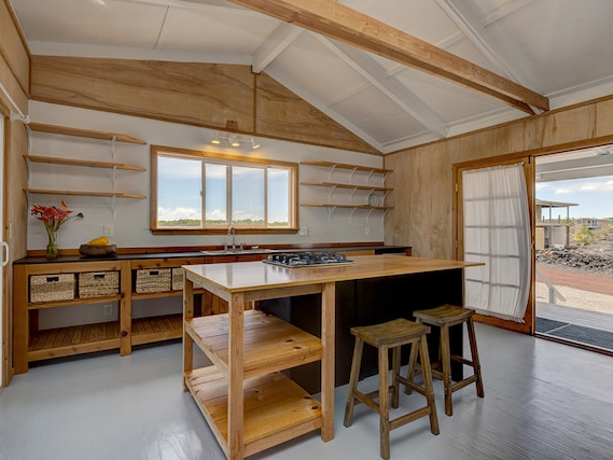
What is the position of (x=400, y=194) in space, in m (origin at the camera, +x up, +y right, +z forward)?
(0.56, 1.47, 5.27)

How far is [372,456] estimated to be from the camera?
1735 millimetres

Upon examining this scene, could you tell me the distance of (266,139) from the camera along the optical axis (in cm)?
449

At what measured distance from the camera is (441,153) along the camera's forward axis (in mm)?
4637

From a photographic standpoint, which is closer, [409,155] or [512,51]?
[512,51]

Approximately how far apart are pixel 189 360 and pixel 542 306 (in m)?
5.21

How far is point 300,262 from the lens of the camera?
7.58ft

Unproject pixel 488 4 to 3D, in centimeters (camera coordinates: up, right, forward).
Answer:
(185, 150, 276)

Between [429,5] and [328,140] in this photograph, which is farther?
[328,140]

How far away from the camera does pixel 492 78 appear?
298 centimetres

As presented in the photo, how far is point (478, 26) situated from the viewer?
290cm

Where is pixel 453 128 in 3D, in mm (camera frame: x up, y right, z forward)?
(1355, 1961, 4488)

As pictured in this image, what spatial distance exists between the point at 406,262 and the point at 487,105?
2451 millimetres

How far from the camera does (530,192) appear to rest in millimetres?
3706

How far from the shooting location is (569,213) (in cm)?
448

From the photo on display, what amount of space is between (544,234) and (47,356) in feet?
19.5

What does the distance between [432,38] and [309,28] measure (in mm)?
1645

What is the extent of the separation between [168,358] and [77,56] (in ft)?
10.1

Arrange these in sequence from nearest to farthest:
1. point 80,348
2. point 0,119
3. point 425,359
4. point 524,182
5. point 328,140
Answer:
point 425,359
point 0,119
point 80,348
point 524,182
point 328,140

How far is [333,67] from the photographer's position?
13.4ft

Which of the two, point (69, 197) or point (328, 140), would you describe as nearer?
point (69, 197)

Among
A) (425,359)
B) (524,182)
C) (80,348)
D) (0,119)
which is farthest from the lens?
(524,182)

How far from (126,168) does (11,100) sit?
1.12 meters
